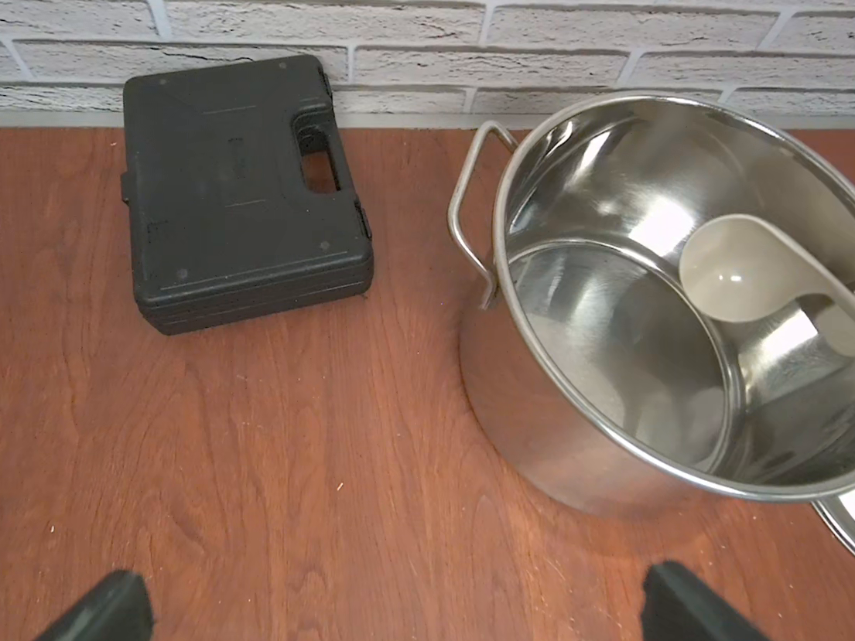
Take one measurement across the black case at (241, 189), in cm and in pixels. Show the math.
Actual span ~ 23.0 cm
Opposite edges: (224, 65), (259, 314)
Apparent span = sqrt((259 - 224)**2 + (314 - 65)**2) = 251 px
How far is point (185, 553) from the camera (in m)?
0.38
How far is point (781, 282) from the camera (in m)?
0.37
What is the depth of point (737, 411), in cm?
44.0
